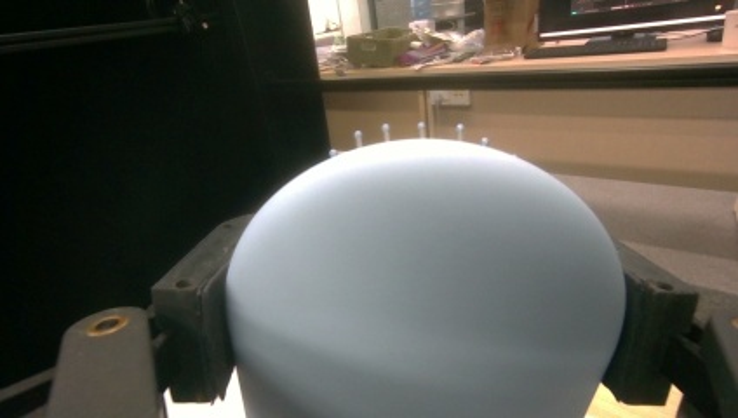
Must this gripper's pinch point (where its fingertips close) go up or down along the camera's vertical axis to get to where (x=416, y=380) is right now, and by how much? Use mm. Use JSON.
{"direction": "down", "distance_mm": 23}

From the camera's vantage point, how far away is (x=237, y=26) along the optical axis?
124.8cm

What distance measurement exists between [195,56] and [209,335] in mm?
1401

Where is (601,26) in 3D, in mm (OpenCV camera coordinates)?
(945, -738, 1524)

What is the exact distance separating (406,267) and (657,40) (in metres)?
1.733

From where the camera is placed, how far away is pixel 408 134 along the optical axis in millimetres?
1812

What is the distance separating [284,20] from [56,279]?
1.047 metres

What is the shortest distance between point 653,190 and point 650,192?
26mm

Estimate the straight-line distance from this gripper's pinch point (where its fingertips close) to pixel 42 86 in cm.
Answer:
125.3

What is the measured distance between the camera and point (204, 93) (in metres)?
1.296

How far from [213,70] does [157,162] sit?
36.8cm

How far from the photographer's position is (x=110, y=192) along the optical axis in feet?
3.733

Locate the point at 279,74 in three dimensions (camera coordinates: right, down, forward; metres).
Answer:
(-0.322, -0.487, 1.366)

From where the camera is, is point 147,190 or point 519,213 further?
point 147,190

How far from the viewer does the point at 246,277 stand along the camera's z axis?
7.3 cm

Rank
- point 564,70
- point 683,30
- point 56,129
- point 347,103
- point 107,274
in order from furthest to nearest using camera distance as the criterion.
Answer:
point 347,103
point 683,30
point 107,274
point 56,129
point 564,70

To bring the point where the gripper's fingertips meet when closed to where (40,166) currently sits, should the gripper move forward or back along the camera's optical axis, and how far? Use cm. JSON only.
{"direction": "forward", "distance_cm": 87.8}

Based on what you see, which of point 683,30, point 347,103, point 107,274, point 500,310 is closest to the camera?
point 500,310

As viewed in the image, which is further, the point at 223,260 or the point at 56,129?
the point at 56,129

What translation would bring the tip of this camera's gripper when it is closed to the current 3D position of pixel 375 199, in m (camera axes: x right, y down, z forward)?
(-0.008, -0.008, -0.044)

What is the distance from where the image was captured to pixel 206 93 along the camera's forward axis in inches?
51.25

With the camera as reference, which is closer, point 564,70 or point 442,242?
point 442,242

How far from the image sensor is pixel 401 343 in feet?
0.216

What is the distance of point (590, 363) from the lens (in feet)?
0.230

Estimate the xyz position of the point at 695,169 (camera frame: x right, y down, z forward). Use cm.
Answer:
(112.5, -13.4, 129.2)

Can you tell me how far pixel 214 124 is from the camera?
1.343 metres

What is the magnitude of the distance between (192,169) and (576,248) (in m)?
1.419
